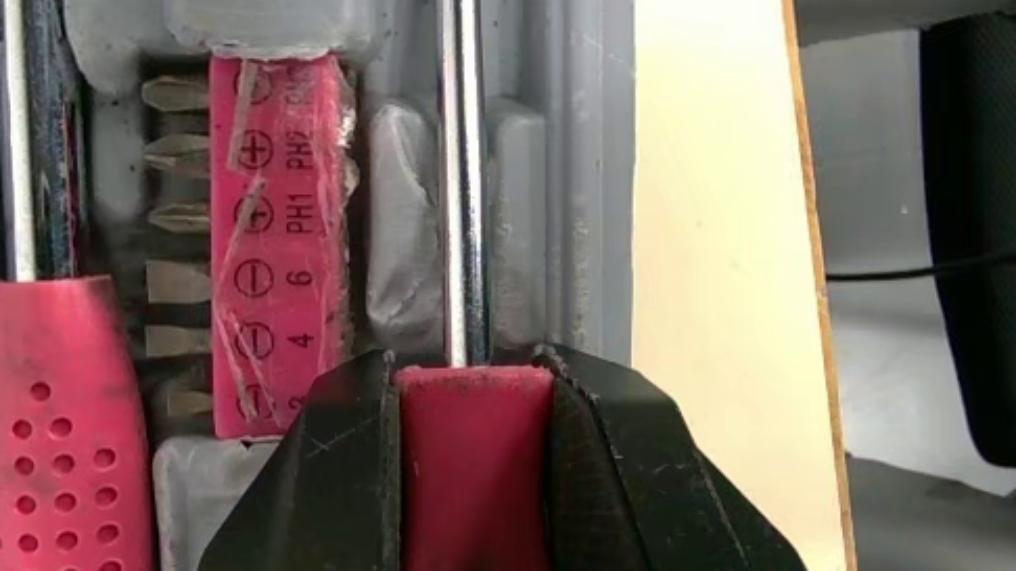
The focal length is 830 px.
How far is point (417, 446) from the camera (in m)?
0.086
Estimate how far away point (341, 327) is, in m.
0.102
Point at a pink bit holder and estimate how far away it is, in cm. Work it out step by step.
Position in the image: (281, 229)
Edge pixels: (212, 245), (348, 245)
Span in pixels = 348 − 212 = 136 px
Actual span ≈ 1.6 cm
Distance from the camera = focal length × actual span / span in pixels = 830 × 1.6 / 136 = 9.8 cm
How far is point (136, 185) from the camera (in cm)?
10.2
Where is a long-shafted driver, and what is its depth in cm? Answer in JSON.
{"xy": [454, 126], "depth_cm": 10.2}
